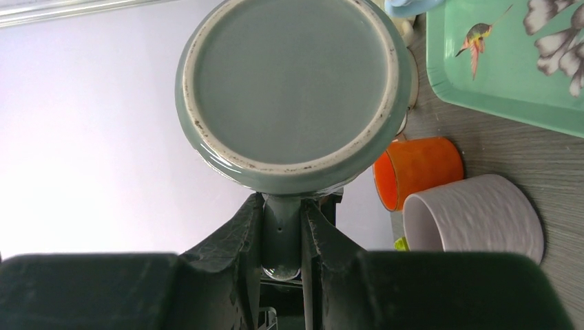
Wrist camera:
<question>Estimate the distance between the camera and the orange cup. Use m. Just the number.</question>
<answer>0.346</answer>
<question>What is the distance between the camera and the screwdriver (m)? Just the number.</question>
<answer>Not in this picture.</answer>
